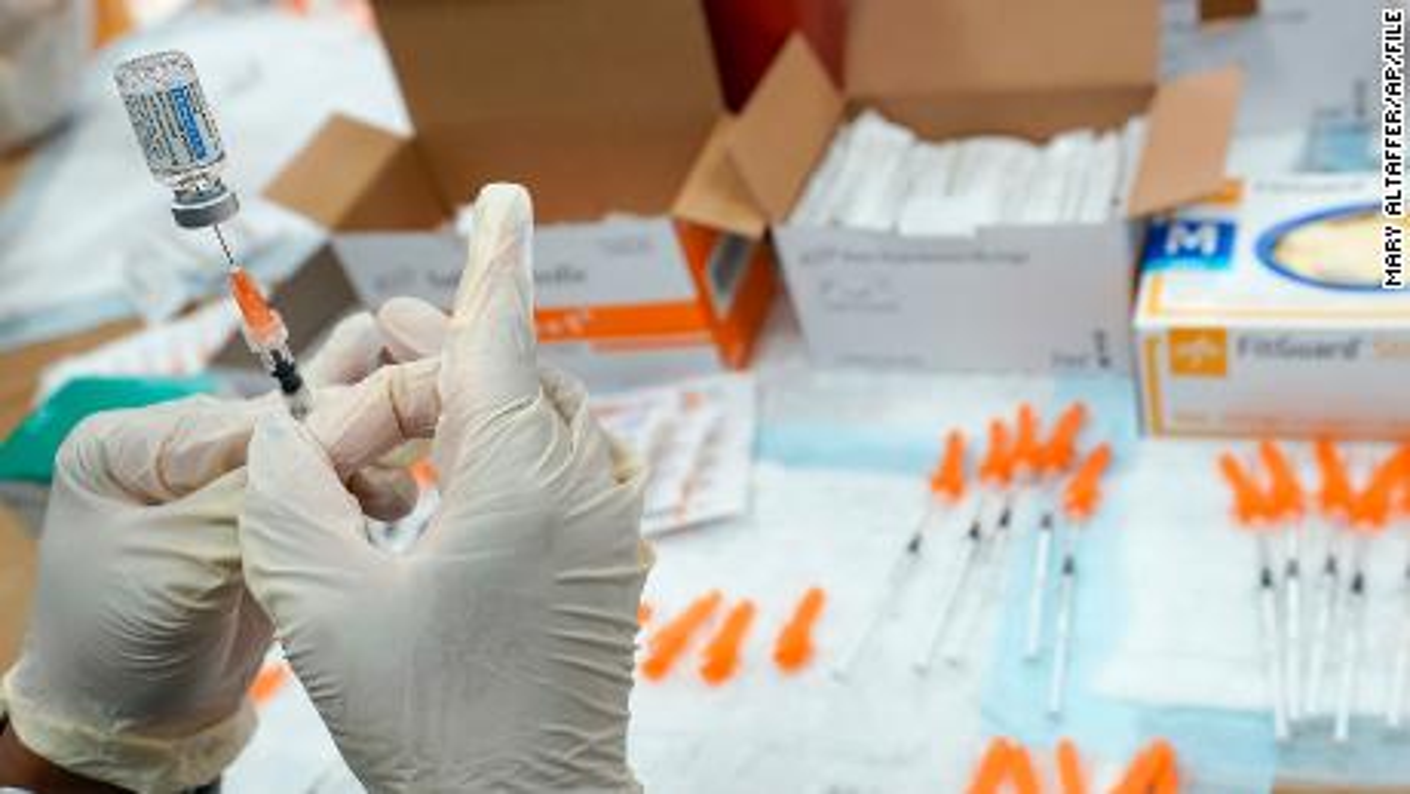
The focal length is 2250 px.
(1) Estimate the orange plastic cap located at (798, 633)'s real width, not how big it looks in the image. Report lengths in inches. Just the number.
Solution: 0.4
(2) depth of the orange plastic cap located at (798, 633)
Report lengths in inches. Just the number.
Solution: 37.0
